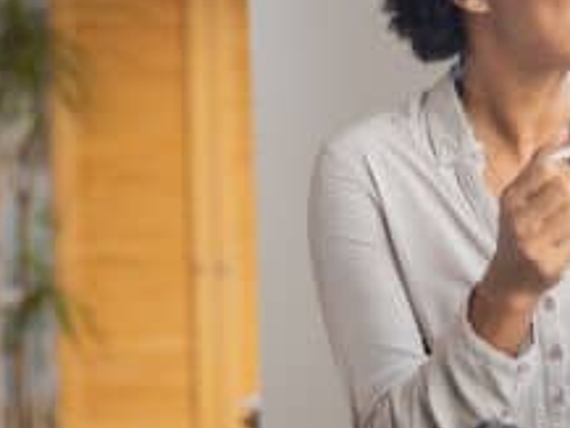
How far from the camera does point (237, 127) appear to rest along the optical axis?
6398 mm

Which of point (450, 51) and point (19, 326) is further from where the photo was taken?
point (19, 326)

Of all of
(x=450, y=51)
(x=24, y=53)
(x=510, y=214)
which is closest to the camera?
(x=510, y=214)

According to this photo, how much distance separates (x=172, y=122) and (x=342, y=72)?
11.7 ft

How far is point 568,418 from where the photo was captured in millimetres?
1746

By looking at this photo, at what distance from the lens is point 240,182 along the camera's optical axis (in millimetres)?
6393

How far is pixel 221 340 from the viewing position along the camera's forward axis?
6.42m

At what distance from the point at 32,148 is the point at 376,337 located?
178 inches

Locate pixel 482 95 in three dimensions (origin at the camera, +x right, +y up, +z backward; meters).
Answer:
(0.18, 0.11, -1.83)

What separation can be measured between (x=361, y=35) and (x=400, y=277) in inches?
41.3

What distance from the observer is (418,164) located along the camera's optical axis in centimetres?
183

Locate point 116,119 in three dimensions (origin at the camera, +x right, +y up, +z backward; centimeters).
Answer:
(-53, 30, -636)

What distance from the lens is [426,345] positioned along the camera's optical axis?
180cm

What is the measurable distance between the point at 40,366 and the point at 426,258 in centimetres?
449

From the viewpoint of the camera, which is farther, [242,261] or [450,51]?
[242,261]

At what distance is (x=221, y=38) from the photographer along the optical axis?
6.39 meters

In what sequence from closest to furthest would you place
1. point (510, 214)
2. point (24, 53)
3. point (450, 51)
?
1. point (510, 214)
2. point (450, 51)
3. point (24, 53)

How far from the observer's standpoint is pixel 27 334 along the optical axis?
20.2 feet

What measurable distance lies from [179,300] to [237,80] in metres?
0.73

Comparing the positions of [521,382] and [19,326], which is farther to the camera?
[19,326]

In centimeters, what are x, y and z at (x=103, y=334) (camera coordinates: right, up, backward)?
(-58, -38, -638)

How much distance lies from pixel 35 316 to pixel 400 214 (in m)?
4.41

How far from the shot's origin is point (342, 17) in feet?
9.28
